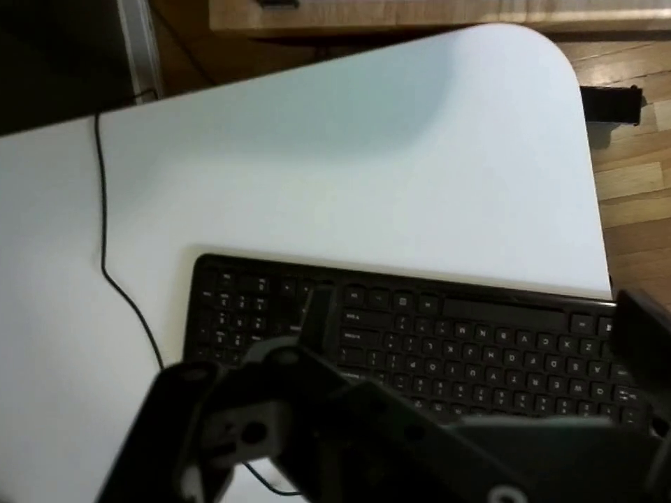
[INFO] the point at [507, 154] or the point at [594, 49] nearer camera: The point at [507, 154].
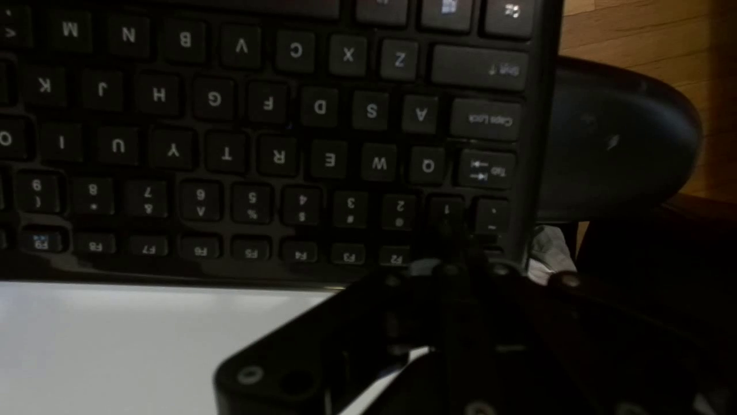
[INFO] the point at [721, 151] or the point at [174, 369] nearer camera: The point at [174, 369].
